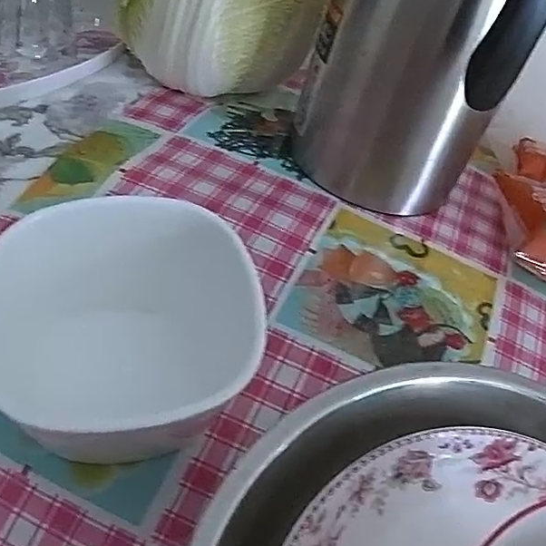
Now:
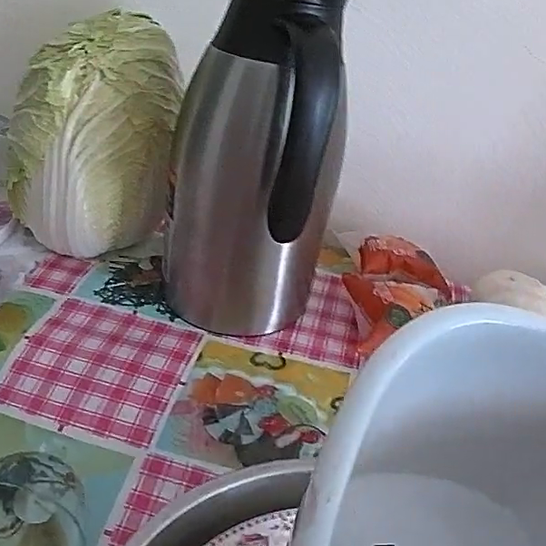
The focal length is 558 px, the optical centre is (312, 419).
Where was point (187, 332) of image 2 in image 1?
[317, 195]
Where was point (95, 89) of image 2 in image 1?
out of view
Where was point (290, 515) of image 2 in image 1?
[464, 434]
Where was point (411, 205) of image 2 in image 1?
out of view
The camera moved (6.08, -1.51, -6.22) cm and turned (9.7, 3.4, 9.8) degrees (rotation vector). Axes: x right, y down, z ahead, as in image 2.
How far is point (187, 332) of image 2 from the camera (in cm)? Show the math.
In image 1: (317, 195)
Lens distortion: too large to triangulate
Estimated depth ≈ 42.9 cm
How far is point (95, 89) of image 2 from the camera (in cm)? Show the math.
In image 1: out of view, so can't triangulate
Estimated depth ≈ 32.1 cm
